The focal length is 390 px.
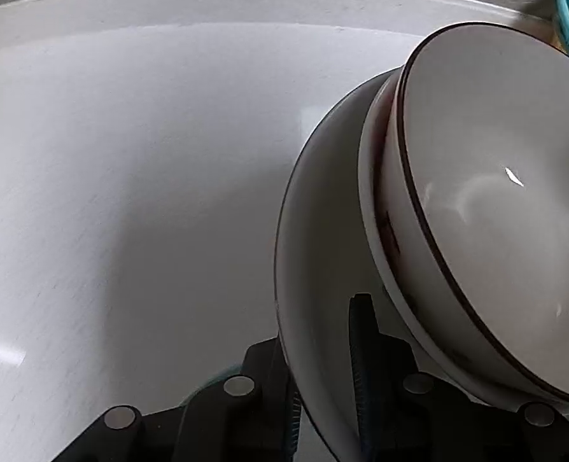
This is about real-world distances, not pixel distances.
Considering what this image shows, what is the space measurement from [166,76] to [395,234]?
31.3cm

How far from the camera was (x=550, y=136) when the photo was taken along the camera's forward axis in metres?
0.129

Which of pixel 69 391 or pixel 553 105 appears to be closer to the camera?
pixel 553 105

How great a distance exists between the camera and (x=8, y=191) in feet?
0.904

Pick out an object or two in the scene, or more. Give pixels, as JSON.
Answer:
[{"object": "top bowl", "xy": [538, 227]}, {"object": "white plate", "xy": [316, 259]}]

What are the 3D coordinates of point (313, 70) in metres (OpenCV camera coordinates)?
(0.025, -0.151, 0.345)

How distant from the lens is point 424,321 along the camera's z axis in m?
0.092

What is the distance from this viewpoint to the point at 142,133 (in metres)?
0.306

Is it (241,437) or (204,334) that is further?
(204,334)

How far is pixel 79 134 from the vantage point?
30.4 centimetres

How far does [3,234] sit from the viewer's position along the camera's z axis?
259mm

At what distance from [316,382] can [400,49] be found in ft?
1.224

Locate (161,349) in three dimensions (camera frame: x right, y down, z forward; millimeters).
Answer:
(-78, 75, 231)

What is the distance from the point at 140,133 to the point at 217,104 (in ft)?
0.233

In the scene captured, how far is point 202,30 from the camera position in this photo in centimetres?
36.2

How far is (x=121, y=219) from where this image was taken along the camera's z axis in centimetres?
27.0

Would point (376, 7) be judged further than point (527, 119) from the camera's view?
Yes

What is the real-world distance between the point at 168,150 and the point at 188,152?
1.7 cm
